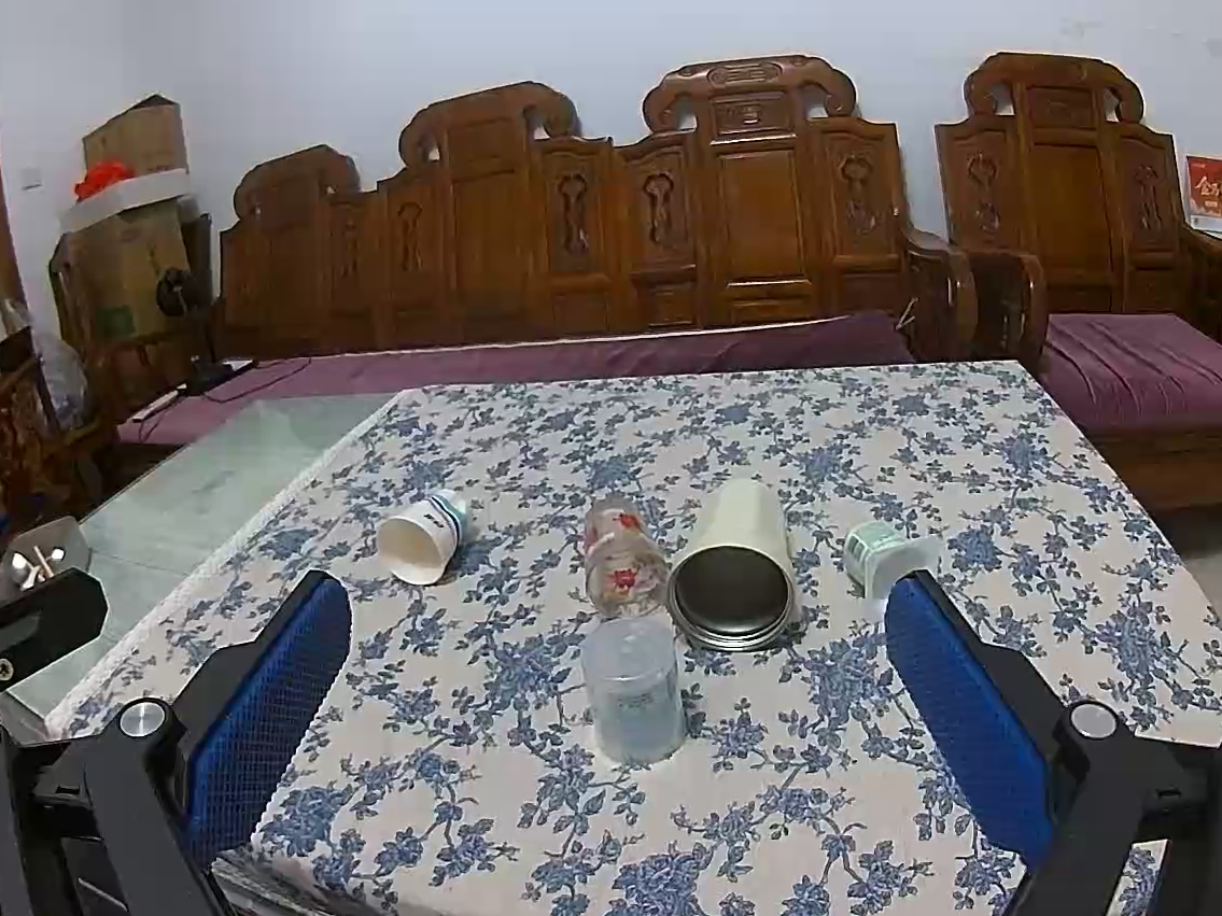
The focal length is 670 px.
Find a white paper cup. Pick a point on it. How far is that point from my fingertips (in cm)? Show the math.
Where the fingertips would meet: pixel (623, 578), depth ≈ 12.9 cm
White paper cup: pixel (420, 537), depth ≈ 56.4 cm
Forward = object depth - fingertip depth = 56.4 - 12.9 = 43.5 cm
Right of the fingertips ≈ -17.7 cm
Down from the fingertips ≈ 9.0 cm
Straight-line distance = √(forward² + right² + down²) = √(43.5² + (-17.7)² + 9.0²) = 47.8 cm
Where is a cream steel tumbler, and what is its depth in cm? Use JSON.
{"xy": [735, 569], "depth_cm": 47.4}
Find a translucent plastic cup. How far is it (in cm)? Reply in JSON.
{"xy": [635, 693], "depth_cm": 34.4}
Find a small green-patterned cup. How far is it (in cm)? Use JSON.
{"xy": [881, 553], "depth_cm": 44.0}
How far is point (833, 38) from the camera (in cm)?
139.7
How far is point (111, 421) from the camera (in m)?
1.57
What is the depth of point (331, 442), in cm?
92.4
